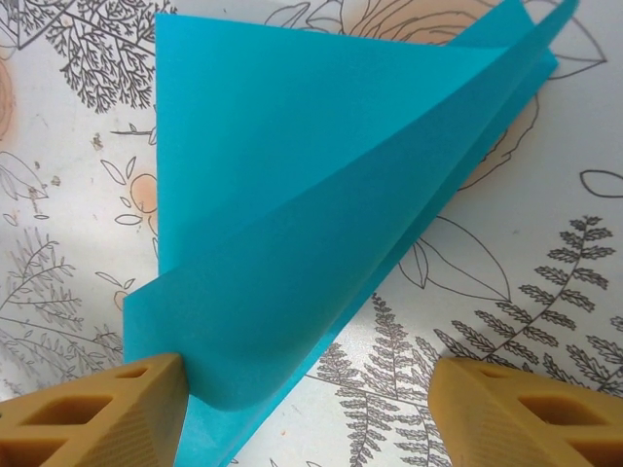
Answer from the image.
**Distance and direction, both horizontal and vertical, from the gripper's aim to the folded bright blue paper sheet at (293, 175), in inches? Roughly is fine.**
0 in to the left and 2 in up

